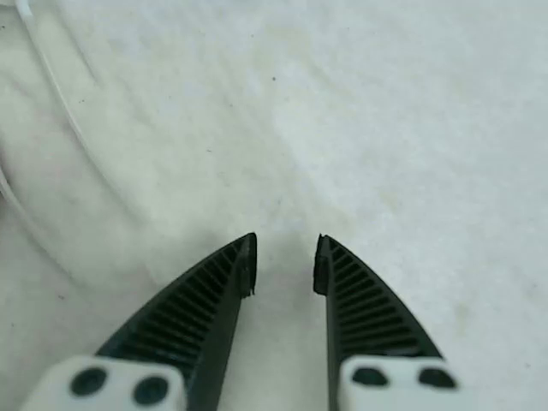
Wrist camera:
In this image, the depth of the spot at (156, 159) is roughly 15 centimetres.
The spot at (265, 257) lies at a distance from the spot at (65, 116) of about 10 centimetres.
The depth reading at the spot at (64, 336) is 15 centimetres.
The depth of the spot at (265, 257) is 15 centimetres.
